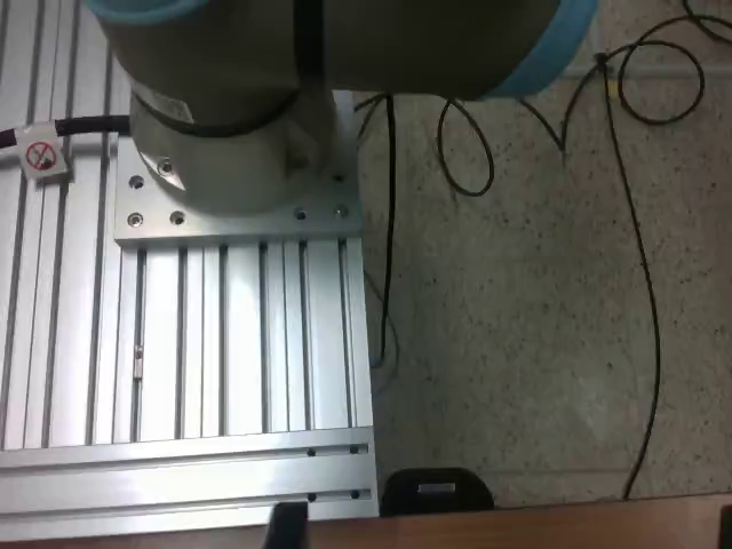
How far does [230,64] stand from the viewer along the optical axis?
1.118 feet

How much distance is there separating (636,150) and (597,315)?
375 mm

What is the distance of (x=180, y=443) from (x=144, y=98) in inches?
8.89

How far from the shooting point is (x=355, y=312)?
1.679ft

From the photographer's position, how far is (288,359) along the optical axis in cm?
50.3

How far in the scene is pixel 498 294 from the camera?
1.352 metres

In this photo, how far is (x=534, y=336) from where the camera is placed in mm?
1329

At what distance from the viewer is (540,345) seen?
52.12 inches

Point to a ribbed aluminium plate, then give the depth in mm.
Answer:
(229, 342), 505 mm

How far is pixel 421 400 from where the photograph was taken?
50.56 inches

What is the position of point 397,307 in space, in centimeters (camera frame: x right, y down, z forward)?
(6.3, 5.8, 133.8)

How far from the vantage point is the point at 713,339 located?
1.345 metres

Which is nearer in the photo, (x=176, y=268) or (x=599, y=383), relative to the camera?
(x=176, y=268)

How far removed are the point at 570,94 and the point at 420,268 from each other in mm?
512

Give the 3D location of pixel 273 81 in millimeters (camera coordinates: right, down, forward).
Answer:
(-46, -99, 356)

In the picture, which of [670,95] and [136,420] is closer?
[136,420]

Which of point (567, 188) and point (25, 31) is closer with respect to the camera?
point (25, 31)

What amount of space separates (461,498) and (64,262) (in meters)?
0.521
